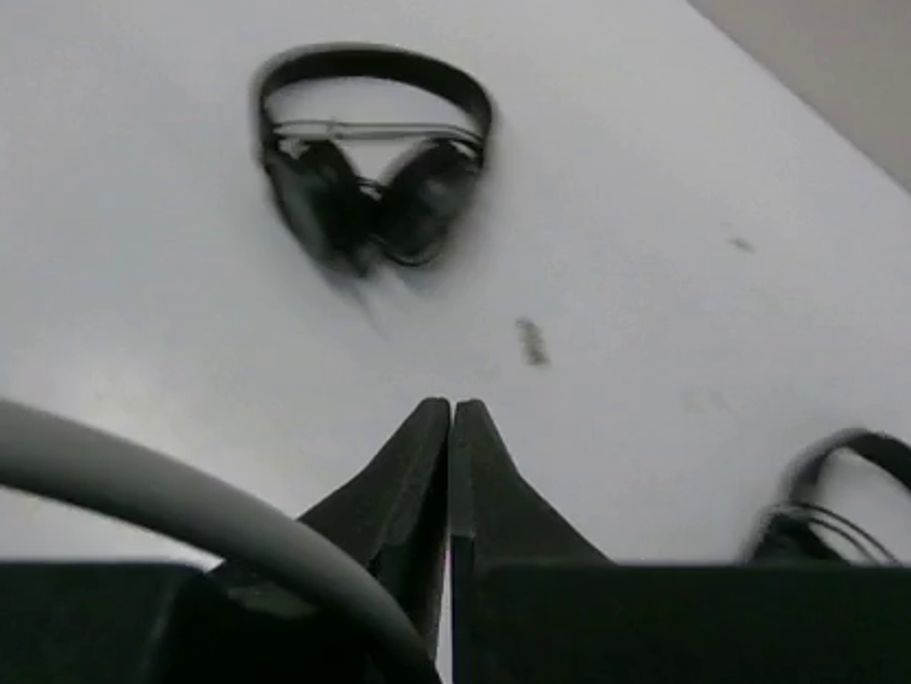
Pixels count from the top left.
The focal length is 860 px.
**If the gripper ignored the item closer to the image's top edge, which of the small dark fleck at (531, 337) or the small black on-ear headphone at (341, 215) would it pick?**
the small dark fleck

**Moving the center of a region of interest from the small dark fleck at (531, 337) over to the small black on-ear headphone at (341, 215), is the horizontal move to the right or left?**
left

**Which way would a fan aimed from the small dark fleck at (531, 337) at the small black on-ear headphone at (341, 215) push the air, right or left as seen by the camera?**
left

